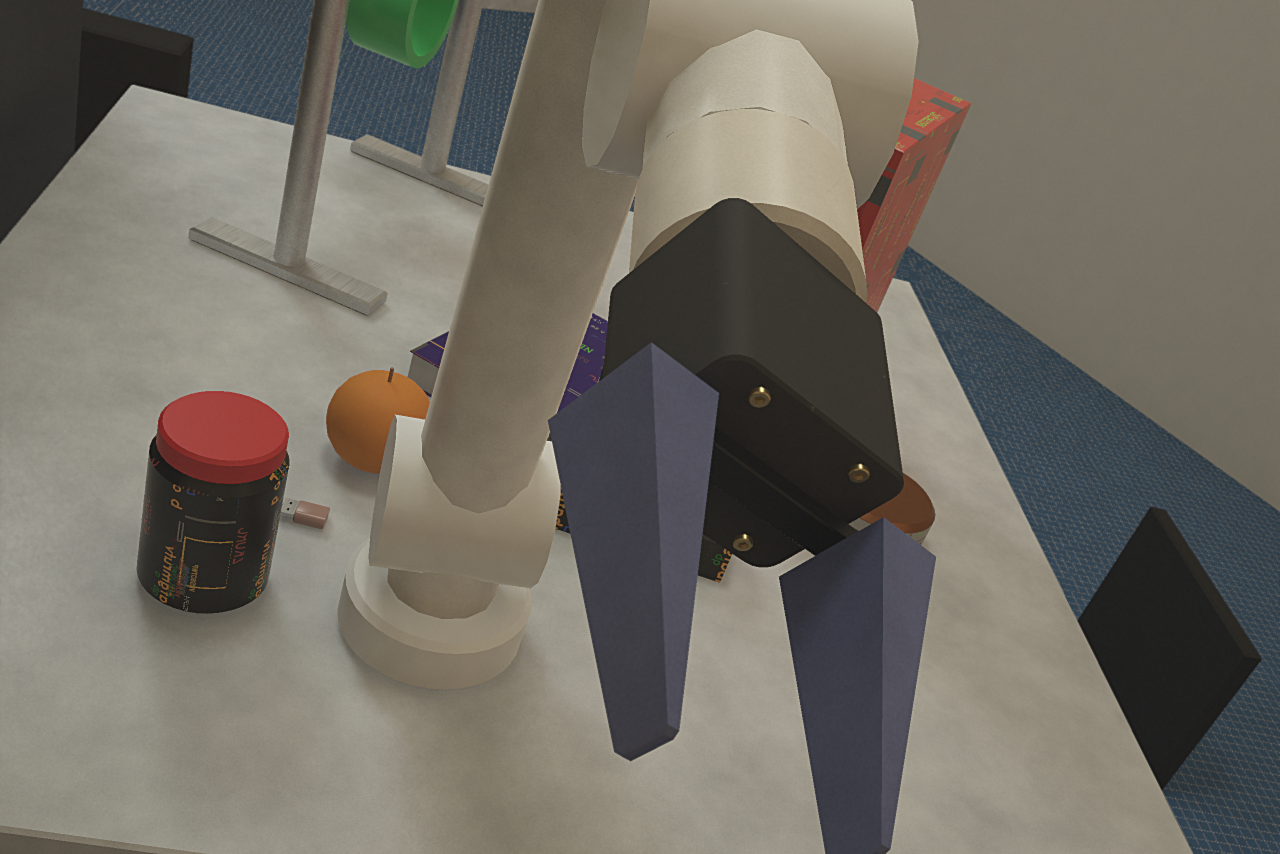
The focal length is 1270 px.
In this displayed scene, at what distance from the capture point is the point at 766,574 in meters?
0.870

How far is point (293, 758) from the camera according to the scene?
0.630 meters

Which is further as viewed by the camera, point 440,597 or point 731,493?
point 440,597

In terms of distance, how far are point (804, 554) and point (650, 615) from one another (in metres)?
0.680

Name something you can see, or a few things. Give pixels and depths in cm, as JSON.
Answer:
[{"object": "jar", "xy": [212, 501], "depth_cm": 64.2}]

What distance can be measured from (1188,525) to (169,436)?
2769 millimetres

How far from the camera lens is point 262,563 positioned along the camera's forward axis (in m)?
0.690

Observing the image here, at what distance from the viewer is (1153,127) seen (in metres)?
3.270

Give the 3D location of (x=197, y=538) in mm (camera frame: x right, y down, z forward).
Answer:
(-227, 57, 654)

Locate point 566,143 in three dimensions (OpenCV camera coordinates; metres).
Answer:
(-0.029, -0.114, 0.510)

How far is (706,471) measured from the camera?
0.846 feet

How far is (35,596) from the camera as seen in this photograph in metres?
0.667

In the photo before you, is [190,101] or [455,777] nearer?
[455,777]

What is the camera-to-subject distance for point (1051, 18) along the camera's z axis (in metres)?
3.450

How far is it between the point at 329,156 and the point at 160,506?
63.8 cm

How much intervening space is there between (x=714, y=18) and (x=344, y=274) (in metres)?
0.682

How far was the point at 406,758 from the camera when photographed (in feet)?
2.134

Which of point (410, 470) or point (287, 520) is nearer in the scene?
point (410, 470)
